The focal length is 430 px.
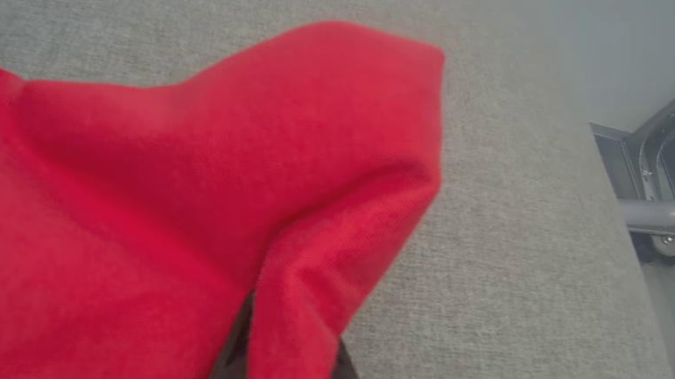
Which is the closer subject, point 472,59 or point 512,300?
point 512,300

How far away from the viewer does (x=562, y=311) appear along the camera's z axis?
0.592ft

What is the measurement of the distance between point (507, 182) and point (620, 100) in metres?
0.546

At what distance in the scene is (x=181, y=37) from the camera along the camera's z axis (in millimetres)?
204

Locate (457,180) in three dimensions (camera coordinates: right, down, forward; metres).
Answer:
(0.052, -0.003, 0.204)

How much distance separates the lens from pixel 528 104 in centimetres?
25.6

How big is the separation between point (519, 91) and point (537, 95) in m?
0.012

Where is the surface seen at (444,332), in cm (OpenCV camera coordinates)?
(3.9, 5.2, 15.8)

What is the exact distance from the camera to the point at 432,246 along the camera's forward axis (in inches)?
7.03

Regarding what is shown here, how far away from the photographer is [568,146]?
0.802ft

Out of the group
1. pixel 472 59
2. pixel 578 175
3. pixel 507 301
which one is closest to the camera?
pixel 507 301

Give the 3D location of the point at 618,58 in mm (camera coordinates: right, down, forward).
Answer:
(341, -157, 605)

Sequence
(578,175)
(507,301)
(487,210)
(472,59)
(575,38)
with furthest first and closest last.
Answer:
(575,38) > (472,59) > (578,175) > (487,210) > (507,301)

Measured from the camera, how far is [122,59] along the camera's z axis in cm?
18.4

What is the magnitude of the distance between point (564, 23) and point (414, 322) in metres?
0.535

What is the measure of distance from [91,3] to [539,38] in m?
0.257

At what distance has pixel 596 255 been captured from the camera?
20.4 cm

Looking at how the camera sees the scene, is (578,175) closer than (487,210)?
No

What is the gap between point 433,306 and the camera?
6.41 inches

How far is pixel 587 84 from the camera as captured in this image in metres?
0.639

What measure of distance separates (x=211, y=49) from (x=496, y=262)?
0.156 metres

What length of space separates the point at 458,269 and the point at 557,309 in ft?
0.144

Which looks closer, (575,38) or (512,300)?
(512,300)
